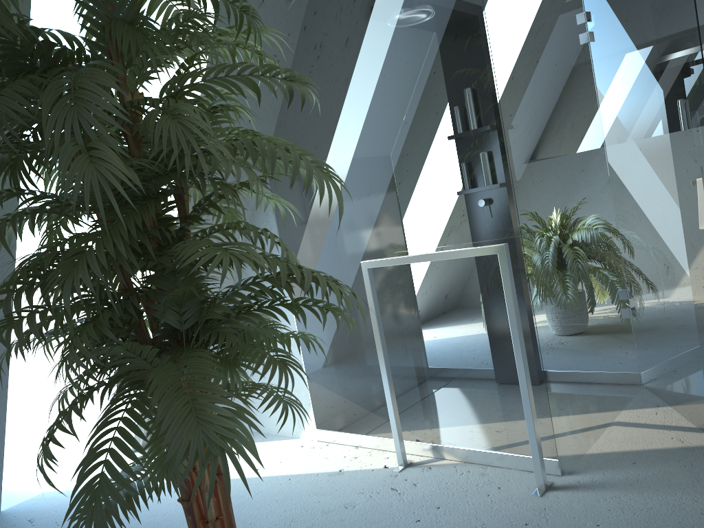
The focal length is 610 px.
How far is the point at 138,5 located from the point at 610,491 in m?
2.02

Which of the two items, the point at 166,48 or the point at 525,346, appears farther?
the point at 525,346

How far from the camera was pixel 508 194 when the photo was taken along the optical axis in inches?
83.4

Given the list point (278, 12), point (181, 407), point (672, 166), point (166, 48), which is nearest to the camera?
point (181, 407)

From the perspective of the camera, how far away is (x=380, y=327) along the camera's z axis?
2449 mm

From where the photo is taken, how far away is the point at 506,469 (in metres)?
2.31

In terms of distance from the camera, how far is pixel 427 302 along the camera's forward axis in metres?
2.42

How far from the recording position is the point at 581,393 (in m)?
2.97

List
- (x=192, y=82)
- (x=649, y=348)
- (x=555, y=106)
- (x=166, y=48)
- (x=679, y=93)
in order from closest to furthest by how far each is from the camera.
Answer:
(x=166, y=48), (x=192, y=82), (x=679, y=93), (x=649, y=348), (x=555, y=106)

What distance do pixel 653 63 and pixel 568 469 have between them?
1.49m

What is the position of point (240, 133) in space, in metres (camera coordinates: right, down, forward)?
(-0.29, -0.33, 1.56)

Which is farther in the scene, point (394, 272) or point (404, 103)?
point (394, 272)

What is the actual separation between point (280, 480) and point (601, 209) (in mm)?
1927

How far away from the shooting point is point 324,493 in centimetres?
239

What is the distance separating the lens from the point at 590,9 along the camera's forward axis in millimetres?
2724

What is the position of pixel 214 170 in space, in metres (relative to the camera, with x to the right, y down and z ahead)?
(-0.27, -0.18, 1.18)

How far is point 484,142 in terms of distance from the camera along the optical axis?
214cm

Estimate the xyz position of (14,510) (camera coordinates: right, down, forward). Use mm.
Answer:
(-1555, 1137, 2811)

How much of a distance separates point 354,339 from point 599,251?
1273mm

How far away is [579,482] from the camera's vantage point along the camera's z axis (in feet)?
6.90

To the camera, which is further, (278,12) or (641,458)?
(278,12)

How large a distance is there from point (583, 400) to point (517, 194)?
1072 mm

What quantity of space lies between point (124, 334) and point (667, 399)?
2.29 meters
